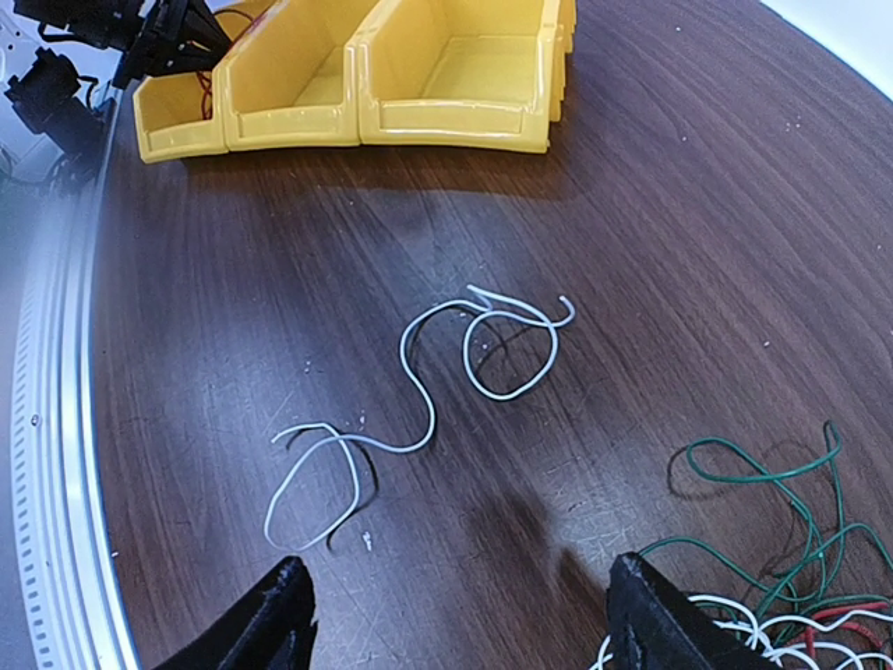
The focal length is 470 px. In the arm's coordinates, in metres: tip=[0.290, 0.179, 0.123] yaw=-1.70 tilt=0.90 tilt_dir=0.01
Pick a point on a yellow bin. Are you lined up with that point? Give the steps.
Yellow bin: at (466, 73)
Where the gripper would land, going straight down: (506, 569)
Gap right in the picture ≈ -0.006 m
Gap up in the picture ≈ 0.339 m
Picture right, in the arm's axes = (cos(yaw), sin(yaw)) = (cos(-1.70), sin(-1.70)) = (-0.129, -0.992)
Picture up, in the arm's axes = (-sin(yaw), cos(yaw)) = (0.992, -0.129)
Move = gap right * picture right + gap up * picture up = -0.006 * (-0.129, -0.992) + 0.339 * (0.992, -0.129) = (0.337, -0.038) m
Target = tip + move = (0.290, 0.179) + (0.337, -0.038) = (0.627, 0.141) m
Distance to move = sqrt(0.337^2 + (-0.038)^2) = 0.339 m
Lined up (within 0.02 m)? 0.339 >= 0.02, so no
